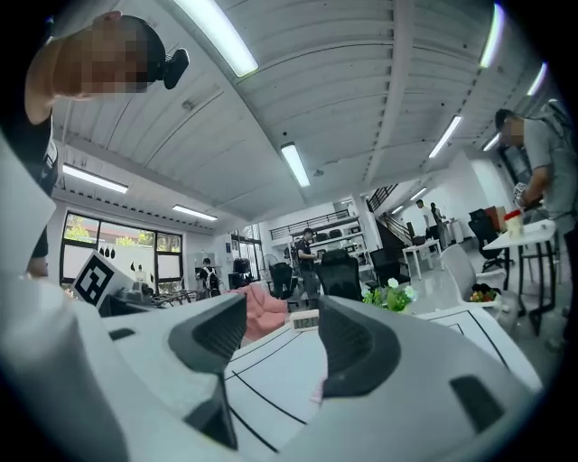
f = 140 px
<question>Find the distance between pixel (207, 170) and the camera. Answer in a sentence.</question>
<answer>It's 216 cm away.</answer>
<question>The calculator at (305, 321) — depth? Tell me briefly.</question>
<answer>Roughly 52 cm.</answer>
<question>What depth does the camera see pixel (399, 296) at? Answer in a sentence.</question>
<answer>The depth is 31 cm.</answer>
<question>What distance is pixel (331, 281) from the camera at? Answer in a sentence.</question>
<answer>The depth is 151 cm.</answer>
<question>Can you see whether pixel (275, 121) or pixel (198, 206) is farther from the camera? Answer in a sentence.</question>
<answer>The farther one is pixel (198, 206).</answer>
